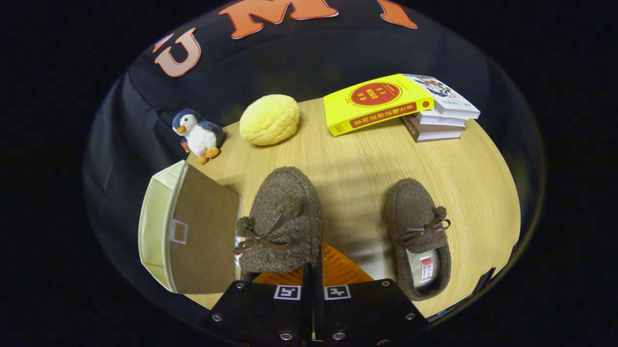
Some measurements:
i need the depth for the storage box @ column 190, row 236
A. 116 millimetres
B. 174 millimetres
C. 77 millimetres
B

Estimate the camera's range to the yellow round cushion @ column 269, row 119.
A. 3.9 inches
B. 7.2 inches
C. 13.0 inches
C

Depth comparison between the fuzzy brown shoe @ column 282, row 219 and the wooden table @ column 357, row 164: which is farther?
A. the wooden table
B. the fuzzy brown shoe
A

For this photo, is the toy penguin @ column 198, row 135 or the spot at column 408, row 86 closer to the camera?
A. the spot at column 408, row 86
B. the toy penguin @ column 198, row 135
A

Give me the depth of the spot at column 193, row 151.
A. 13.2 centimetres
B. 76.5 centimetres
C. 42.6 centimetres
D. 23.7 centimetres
C

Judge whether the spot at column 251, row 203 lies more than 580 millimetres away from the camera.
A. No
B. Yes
A

